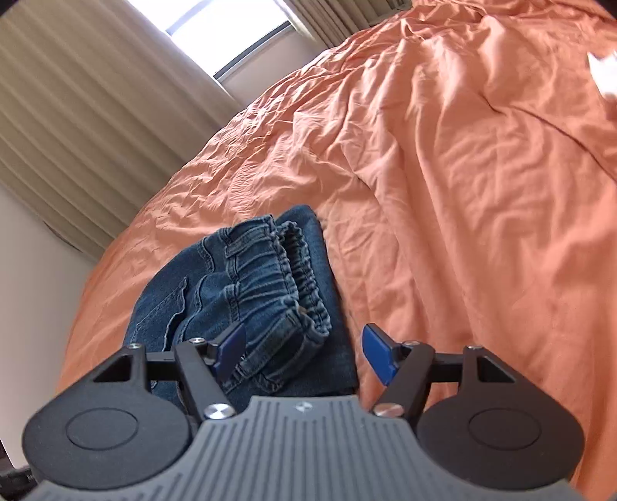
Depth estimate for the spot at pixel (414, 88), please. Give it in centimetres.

32.6cm.

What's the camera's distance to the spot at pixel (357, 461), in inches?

1.6in.

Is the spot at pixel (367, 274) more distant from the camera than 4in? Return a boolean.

True

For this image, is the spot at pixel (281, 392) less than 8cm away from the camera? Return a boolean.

False

